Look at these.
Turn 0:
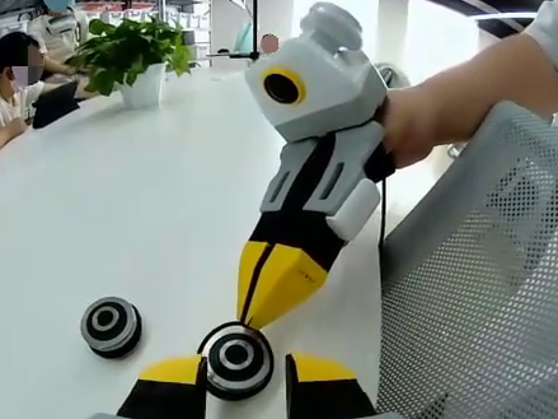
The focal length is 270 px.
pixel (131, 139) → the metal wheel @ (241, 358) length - 471 millimetres
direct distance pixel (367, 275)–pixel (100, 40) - 840 millimetres
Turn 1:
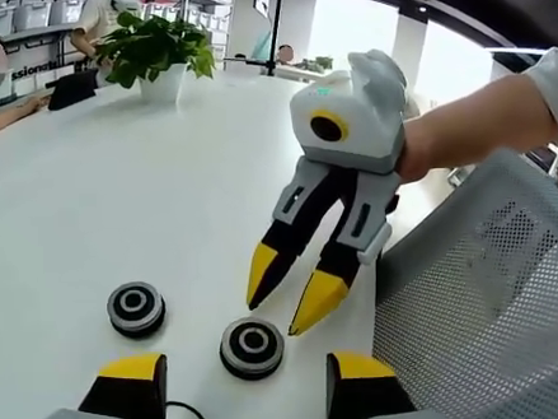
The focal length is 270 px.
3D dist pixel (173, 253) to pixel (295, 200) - 123 millimetres
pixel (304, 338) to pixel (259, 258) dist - 71 millimetres
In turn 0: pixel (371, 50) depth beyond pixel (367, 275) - 4092 millimetres
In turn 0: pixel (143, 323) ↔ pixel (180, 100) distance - 732 millimetres
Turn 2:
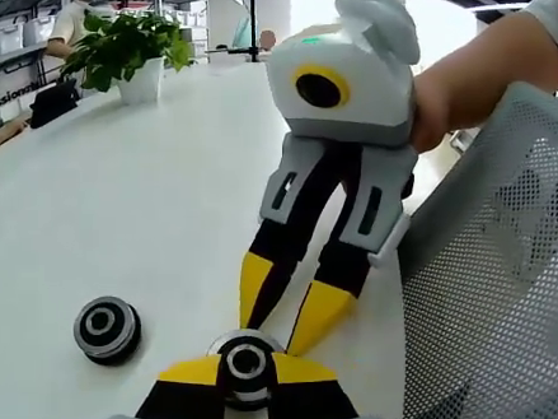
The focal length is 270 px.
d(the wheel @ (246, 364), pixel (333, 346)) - 55 millimetres
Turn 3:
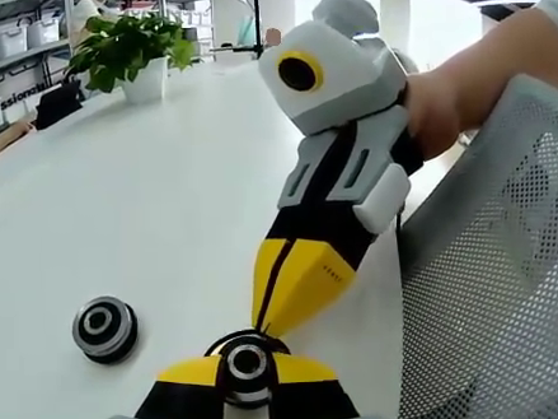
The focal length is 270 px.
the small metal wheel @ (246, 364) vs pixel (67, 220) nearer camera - the small metal wheel @ (246, 364)
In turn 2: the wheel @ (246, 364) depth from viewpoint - 119 millimetres
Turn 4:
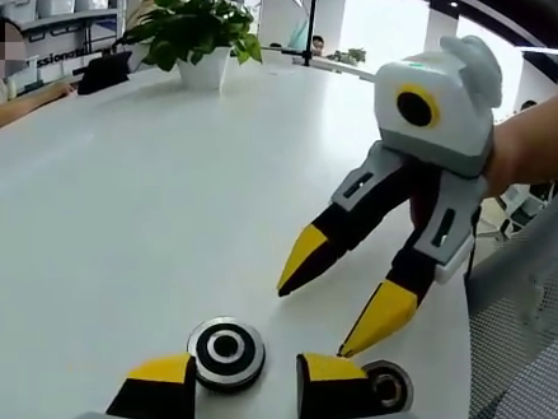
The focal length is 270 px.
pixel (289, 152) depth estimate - 382 millimetres
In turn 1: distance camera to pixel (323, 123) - 169 millimetres
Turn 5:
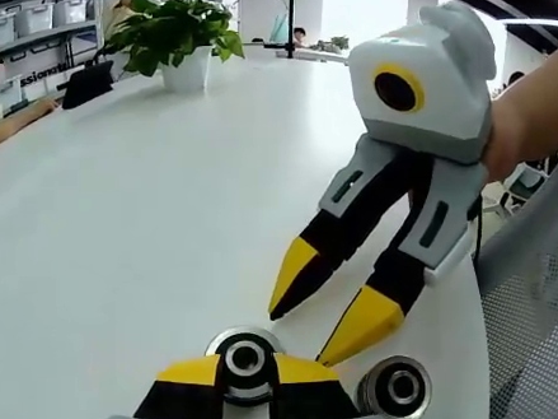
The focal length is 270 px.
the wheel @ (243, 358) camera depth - 118 millimetres
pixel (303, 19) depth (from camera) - 4245 millimetres
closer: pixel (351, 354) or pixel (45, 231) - pixel (351, 354)
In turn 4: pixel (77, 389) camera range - 96 millimetres
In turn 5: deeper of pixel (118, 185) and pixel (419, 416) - pixel (118, 185)
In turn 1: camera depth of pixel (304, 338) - 188 millimetres
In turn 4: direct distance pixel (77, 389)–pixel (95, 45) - 3001 millimetres
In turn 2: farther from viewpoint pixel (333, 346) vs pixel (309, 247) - pixel (309, 247)
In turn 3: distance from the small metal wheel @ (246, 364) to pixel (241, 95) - 637 millimetres
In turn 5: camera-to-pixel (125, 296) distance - 158 millimetres
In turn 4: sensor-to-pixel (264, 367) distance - 137 millimetres
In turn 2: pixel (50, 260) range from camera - 175 millimetres
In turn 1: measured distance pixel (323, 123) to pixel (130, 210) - 232 millimetres
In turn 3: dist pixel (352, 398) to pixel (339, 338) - 39 millimetres
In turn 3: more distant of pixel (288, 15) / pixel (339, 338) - pixel (288, 15)
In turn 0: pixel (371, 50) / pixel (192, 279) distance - 5496 millimetres
